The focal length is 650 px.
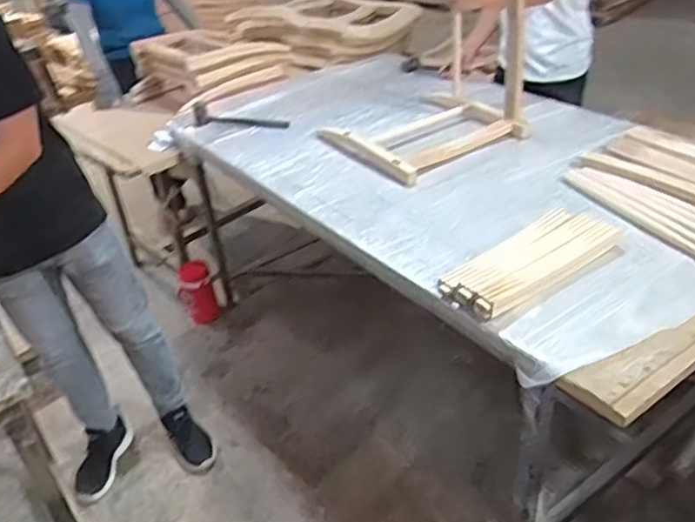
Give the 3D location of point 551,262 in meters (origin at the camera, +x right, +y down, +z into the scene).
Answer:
(0.398, 0.002, 1.273)

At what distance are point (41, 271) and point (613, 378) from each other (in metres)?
1.287

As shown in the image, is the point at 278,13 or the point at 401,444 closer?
the point at 401,444

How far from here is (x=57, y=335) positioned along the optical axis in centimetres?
168.0

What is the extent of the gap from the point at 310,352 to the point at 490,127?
0.918 meters

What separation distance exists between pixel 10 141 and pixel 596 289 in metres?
1.185

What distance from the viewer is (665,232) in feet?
4.467

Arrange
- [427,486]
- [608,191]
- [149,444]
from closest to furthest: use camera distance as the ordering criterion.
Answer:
1. [608,191]
2. [427,486]
3. [149,444]

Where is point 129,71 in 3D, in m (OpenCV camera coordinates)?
(-0.920, -0.798, 2.684)

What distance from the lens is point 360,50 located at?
8.067 feet

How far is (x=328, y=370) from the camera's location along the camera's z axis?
6.659ft

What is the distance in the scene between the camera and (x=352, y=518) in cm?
172.5

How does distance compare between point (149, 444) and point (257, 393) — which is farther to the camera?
point (257, 393)

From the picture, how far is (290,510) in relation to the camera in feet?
5.852

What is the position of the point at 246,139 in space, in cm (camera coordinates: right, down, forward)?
(-31.4, -37.7, 199.3)

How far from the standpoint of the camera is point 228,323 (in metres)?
2.666

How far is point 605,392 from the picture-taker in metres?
1.050

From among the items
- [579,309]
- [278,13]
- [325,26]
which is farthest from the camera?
[278,13]

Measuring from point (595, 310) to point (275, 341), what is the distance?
47.82 inches

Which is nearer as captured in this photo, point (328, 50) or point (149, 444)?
point (149, 444)

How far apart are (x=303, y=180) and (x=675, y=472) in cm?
131.1

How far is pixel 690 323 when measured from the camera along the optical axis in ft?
3.883

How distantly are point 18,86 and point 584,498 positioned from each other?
1.556 m
